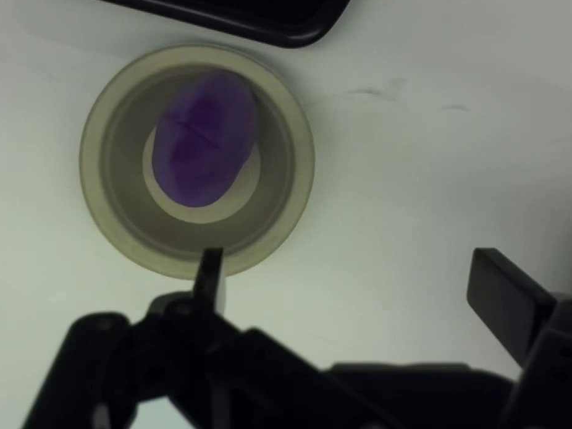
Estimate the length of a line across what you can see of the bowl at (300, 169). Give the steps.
True size: about 15.7 cm
Opposite edges: (79, 170), (314, 152)
Size in the image = sqrt((314 - 79)^2 + (170 - 152)^2) = 236 px
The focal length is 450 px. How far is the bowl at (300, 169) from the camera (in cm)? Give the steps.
Depth = focal length * true size / size in the image = 450 * 15.7 / 236 = 29.9 cm
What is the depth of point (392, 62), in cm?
34.4
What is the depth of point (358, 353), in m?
0.364
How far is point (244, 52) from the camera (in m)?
0.337
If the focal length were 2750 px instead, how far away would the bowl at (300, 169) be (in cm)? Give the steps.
Depth = focal length * true size / size in the image = 2750 * 15.7 / 236 = 182.9 cm
